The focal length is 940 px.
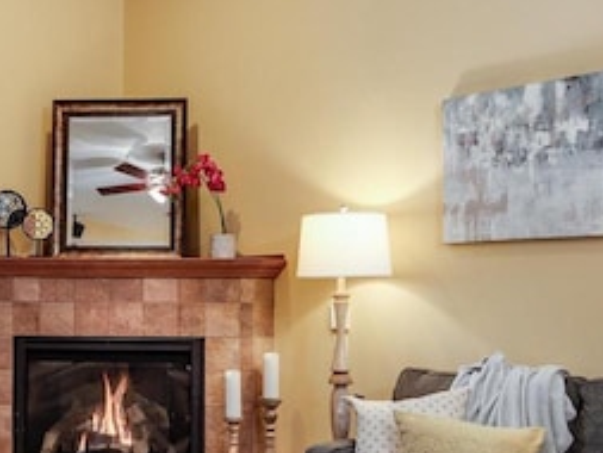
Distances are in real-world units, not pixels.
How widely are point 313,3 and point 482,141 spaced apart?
3.85ft

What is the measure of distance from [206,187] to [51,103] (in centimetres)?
99

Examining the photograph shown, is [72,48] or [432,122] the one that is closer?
[432,122]

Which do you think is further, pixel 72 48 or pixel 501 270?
pixel 72 48

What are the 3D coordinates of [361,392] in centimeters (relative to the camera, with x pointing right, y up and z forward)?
(26, -74, 426)

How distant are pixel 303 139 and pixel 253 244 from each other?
1.91 feet

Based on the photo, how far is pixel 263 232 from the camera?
4.73m

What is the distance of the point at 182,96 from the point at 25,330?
156cm

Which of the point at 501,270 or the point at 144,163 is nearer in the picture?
the point at 501,270

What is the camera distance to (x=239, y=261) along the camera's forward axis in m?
4.45

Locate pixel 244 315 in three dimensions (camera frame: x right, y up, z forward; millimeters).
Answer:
(-274, -426, 4482)

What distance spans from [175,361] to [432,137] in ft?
5.10

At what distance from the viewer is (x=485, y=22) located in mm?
4033

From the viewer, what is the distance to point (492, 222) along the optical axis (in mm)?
3879

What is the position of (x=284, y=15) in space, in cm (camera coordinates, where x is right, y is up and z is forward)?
(-10, 101, 471)

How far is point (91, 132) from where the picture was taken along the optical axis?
4.89 m

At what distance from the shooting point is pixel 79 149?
4.86 m

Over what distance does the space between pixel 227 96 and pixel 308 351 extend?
1.39 metres

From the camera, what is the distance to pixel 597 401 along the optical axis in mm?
3344

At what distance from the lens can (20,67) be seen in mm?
4845

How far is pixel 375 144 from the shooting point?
433 centimetres
